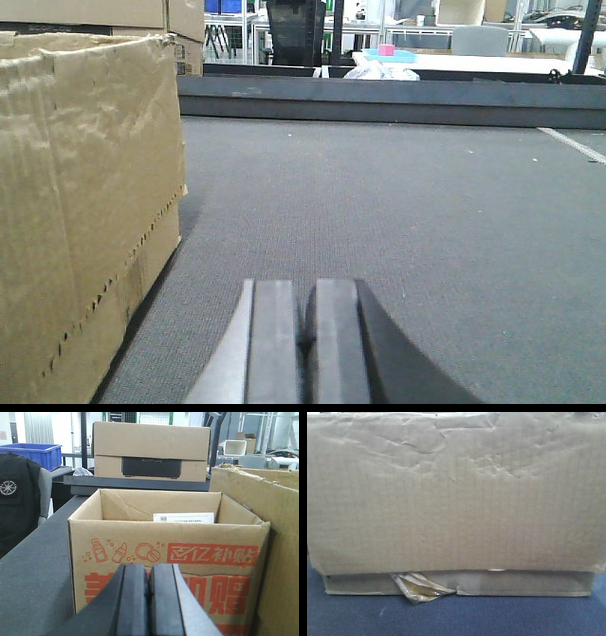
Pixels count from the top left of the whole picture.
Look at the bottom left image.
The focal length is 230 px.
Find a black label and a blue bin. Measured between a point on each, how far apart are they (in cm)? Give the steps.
Black label: pixel (151, 468), depth ≈ 103.0 cm
Blue bin: pixel (37, 454), depth ≈ 153.2 cm
Difference across the image ≈ 76.1 cm
Depth difference = 153.2 - 103.0 = 50.2 cm
Total distance = sqrt(difference across the image^2 + depth difference^2) = sqrt(76.1^2 + 50.2^2) = 91.2 cm
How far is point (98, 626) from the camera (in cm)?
6.3
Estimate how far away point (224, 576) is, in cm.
24.8
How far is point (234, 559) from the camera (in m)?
0.243
